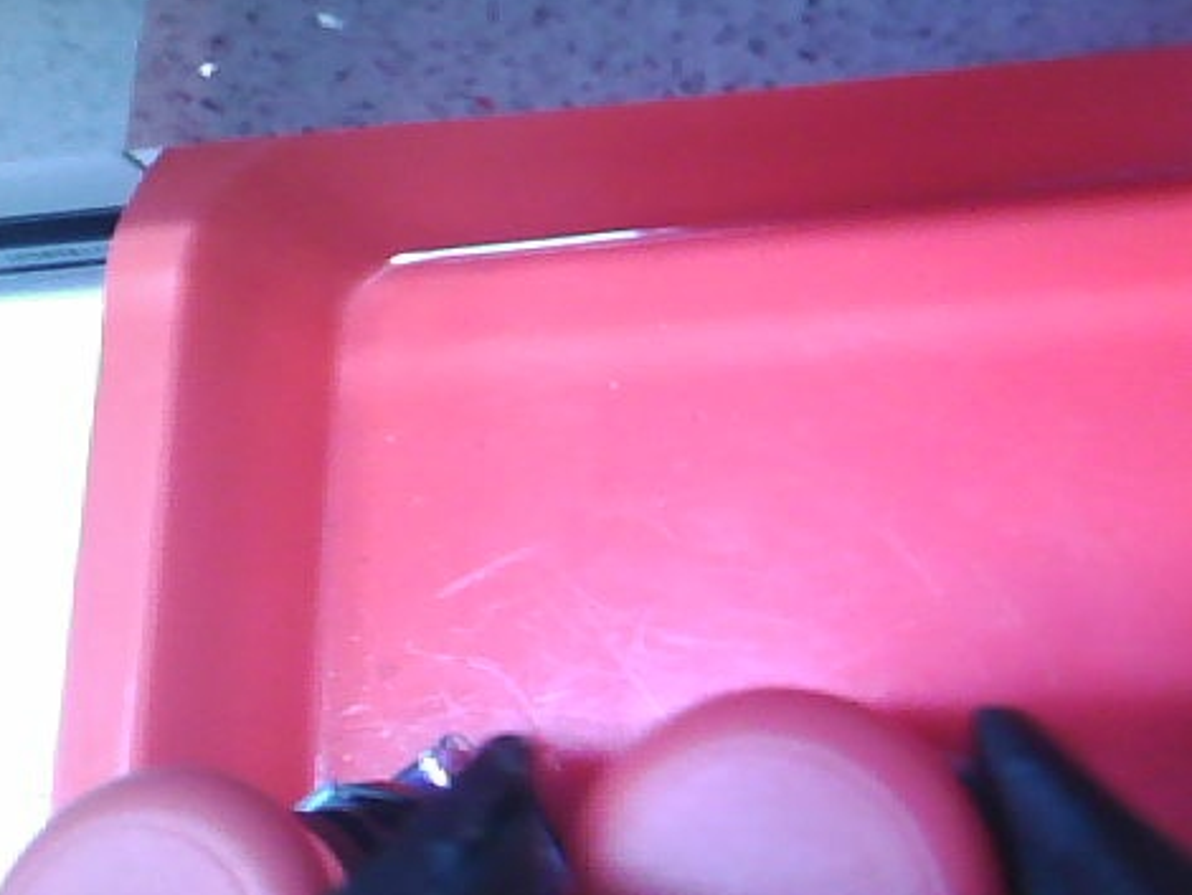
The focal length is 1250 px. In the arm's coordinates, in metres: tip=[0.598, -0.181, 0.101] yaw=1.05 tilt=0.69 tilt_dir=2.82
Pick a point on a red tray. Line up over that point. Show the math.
Red tray: at (1112, 394)
Going straight down, the gripper lands at: (772, 820)
Gap right in the picture ~ 0.043 m
Gap up in the picture ~ 0.065 m
Picture right, in the arm's axes = (cos(yaw), sin(yaw)) = (cos(1.05), sin(1.05)) = (0.498, 0.867)
Picture up, in the arm's axes = (-sin(yaw), cos(yaw)) = (-0.867, 0.498)
Move = gap right * picture right + gap up * picture up = 0.043 * (0.498, 0.867) + 0.065 * (-0.867, 0.498) = (-0.035, 0.070) m
Target = tip + move = (0.598, -0.181) + (-0.035, 0.070) = (0.563, -0.111) m
Distance to move = sqrt((-0.035)**2 + 0.070**2) = 0.078 m
Lined up to begin with (within 0.02 m)? 0.078 >= 0.02, so no
